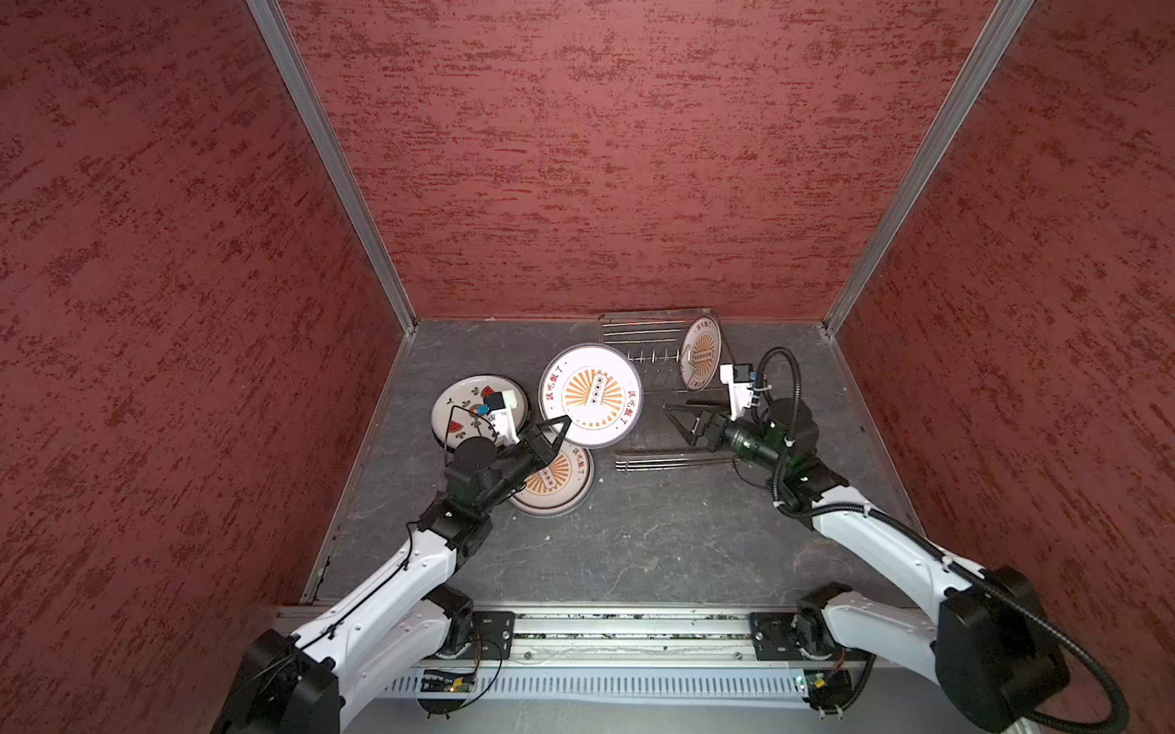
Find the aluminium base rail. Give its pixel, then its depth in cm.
(541, 638), 76.3 cm
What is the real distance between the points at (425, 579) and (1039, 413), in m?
0.92
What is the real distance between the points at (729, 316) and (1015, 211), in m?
0.64
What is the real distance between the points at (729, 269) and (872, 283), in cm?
36.1
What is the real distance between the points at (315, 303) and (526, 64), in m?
0.60
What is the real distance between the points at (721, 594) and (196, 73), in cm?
115.0
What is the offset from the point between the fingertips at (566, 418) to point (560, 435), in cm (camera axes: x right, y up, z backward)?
-0.9, -2.4, 3.0
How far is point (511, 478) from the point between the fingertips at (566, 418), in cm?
14.8
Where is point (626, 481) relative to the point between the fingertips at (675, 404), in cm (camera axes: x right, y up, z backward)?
-7.8, -17.7, -15.9
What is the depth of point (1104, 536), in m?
0.59
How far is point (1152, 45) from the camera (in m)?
0.55
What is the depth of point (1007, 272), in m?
0.75
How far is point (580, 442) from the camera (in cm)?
75.3
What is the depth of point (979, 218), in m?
0.81
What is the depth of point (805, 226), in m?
1.05
